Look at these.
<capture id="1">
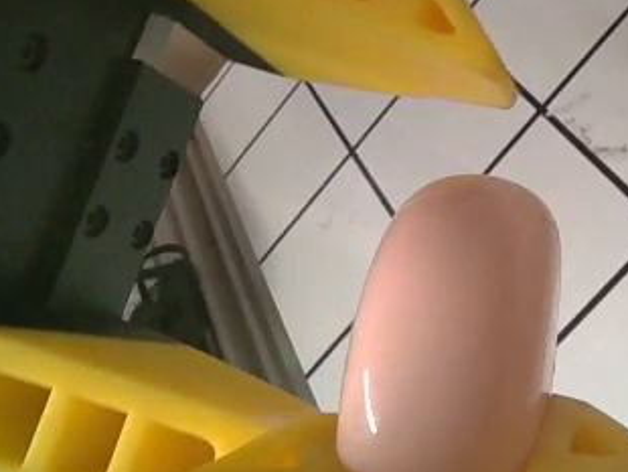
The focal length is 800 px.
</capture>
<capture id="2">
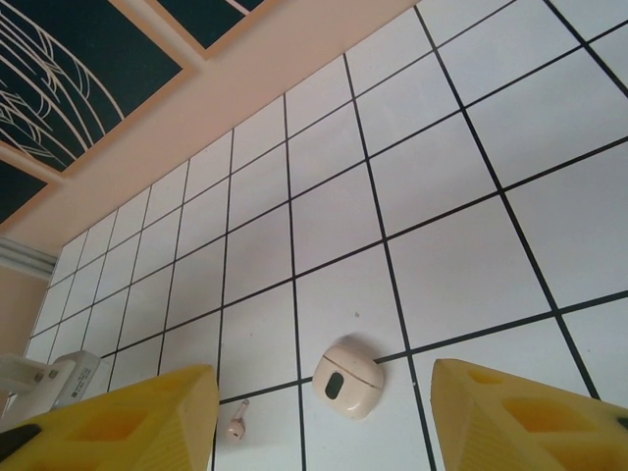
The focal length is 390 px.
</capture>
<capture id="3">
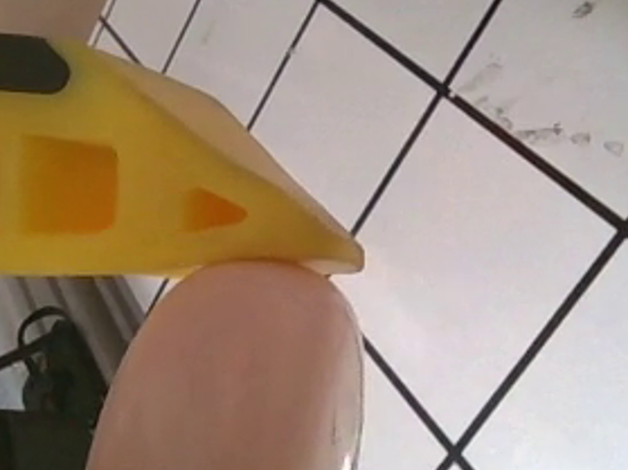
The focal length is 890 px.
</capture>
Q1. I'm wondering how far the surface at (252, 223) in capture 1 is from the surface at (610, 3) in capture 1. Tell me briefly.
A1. About 28.1 centimeters apart.

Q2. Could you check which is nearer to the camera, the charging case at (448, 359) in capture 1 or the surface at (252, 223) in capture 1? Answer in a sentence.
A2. The charging case at (448, 359) in capture 1 is closest.

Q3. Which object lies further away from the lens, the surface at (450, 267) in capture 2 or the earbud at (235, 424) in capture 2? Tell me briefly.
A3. The earbud at (235, 424) in capture 2.

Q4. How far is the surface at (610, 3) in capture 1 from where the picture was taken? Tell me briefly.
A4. 38.1 centimeters, roughly.

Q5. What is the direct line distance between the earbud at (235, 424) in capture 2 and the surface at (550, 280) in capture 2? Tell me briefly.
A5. About 27.5 centimeters, straight-line.

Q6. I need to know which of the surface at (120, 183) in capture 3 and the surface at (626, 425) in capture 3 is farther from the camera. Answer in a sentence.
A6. The more distant is the surface at (626, 425) in capture 3.

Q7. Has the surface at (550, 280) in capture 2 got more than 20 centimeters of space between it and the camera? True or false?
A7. true

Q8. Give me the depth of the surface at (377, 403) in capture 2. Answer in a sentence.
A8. I'd say 28.0 centimeters.

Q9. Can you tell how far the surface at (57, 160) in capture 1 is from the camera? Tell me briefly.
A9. Approximately 15.0 centimeters.

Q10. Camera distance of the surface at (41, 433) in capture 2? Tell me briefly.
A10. Maybe 6.2 centimeters.

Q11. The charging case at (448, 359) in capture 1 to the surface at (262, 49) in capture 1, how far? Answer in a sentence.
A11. I get 6.7 centimeters.

